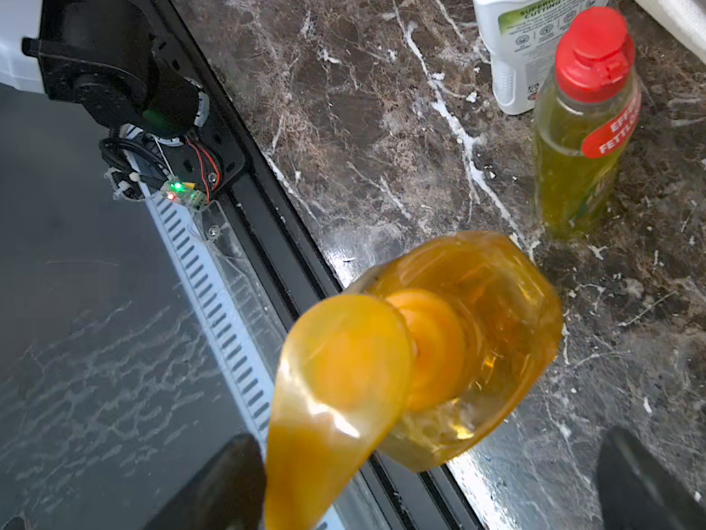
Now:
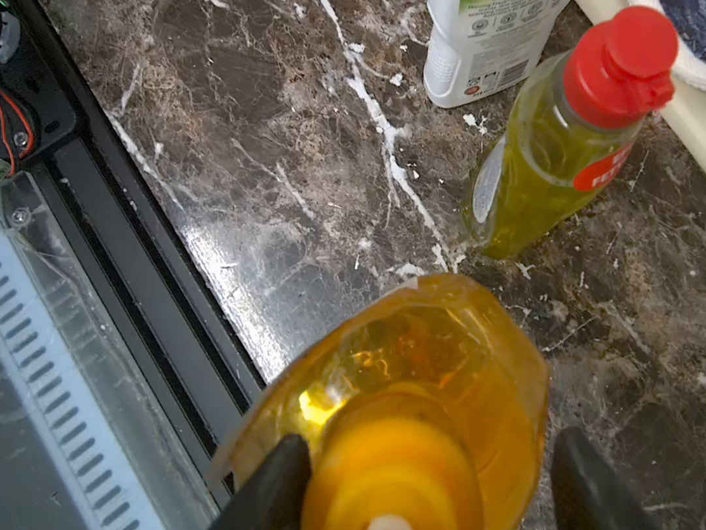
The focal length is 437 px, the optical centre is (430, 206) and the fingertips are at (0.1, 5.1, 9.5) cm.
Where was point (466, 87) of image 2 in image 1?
[528, 94]
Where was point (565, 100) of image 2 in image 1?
[559, 87]
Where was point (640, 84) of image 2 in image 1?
[598, 64]
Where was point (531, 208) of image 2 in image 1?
[562, 183]
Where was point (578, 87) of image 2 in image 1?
[562, 75]
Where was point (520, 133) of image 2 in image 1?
[538, 120]
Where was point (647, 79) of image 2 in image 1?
[602, 58]
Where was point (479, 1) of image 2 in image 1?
[514, 22]
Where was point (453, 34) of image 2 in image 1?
[502, 51]
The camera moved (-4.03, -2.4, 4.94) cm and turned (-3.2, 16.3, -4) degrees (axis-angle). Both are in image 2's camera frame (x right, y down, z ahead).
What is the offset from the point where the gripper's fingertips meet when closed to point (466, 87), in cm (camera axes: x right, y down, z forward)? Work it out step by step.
Match in image 1: (528, 94)
Lens distortion: small
Corrected for the turn = (528, 94) rotated by (3.2, -16.3, 4) degrees = (411, 73)
Disparity in x = 411 - 466 = -55 px
Pixels from centre = 411 - 430 = -19 px
Depth = (focal length * move right - pixels from centre * move ahead) / disparity = (437 * (-4.03) - (-19) * 4.94) / (-55) = (-1761.11 - (-93.86)) / (-55) = -1667.25 / (-55) = 30.3 cm
Right of the camera ≈ 2.5 cm
Down from the camera ≈ -7.7 cm
From the fingertips = (right, down, depth) - fingertips = (2.5, -7.7, 30.3) - (0.1, 5.1, 9.5) = (2.4, -12.8, 20.8) cm
Between the fingers? no
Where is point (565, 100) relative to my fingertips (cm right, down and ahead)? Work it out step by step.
Match in image 1: (559, 87)
Lens distortion: small
Corrected for the turn = (559, 87) rotated by (3.2, -16.3, 4) degrees = (441, 71)
Disparity in x = 441 - 565 = -124 px
Pixels from centre = 441 - 430 = 11 px
Depth = (focal length * move right - pixels from centre * move ahead) / disparity = (437 * (-4.03) - 11 * 4.94) / (-124) = (-1761.11 - 54.34) / (-124) = -1815.45 / (-124) = 14.6 cm
Right of the camera ≈ 4.5 cm
Down from the camera ≈ -3.3 cm
From the fingertips = (right, down, depth) - fingertips = (4.5, -3.3, 14.6) - (0.1, 5.1, 9.5) = (4.4, -8.4, 5.1) cm
Between the fingers? no
